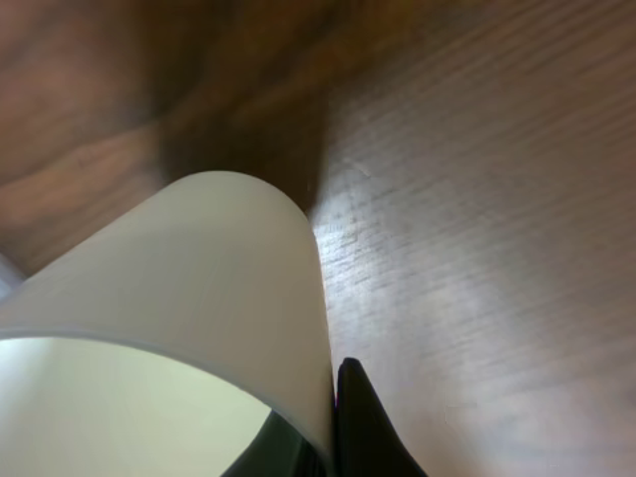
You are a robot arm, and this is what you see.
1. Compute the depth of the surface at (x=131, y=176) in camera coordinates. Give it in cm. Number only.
15.1
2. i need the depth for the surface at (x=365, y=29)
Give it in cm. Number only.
12.2
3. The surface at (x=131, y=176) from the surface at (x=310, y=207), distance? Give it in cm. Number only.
6.4
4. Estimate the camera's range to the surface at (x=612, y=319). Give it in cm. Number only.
17.2
